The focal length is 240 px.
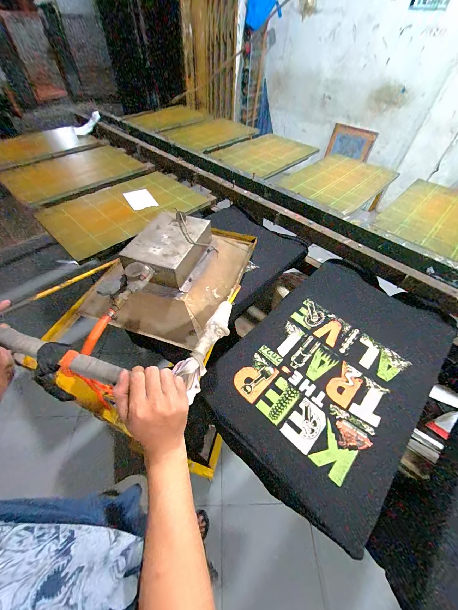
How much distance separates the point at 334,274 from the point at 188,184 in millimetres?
833

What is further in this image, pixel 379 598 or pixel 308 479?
pixel 379 598

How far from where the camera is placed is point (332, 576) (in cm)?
103.7

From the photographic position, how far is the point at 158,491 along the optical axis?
311 mm

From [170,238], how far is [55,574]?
1.828ft

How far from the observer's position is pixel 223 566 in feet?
3.879

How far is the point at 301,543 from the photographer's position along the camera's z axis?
3.761 feet

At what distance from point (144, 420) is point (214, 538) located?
4.631 ft

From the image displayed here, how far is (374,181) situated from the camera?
1.288m

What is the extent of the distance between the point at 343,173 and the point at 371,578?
187.0cm

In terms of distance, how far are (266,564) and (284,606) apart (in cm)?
13.9

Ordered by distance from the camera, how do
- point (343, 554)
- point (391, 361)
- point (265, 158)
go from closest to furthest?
point (391, 361) < point (343, 554) < point (265, 158)

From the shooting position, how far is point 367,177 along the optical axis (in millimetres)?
1261

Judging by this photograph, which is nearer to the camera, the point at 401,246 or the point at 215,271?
the point at 215,271

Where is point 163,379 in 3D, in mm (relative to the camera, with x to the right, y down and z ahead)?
(-90, 103, 329)

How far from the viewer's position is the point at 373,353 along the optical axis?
604mm

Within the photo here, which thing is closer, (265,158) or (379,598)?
(379,598)

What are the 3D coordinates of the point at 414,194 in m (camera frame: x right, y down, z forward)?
(0.859, -0.511, 1.105)

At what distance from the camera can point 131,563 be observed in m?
0.292

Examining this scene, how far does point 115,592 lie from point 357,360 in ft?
1.917

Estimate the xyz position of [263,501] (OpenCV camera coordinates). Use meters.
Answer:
(0.185, 1.060, 1.286)

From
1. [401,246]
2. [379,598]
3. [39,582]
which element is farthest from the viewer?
[379,598]

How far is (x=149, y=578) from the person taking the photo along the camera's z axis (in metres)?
0.266
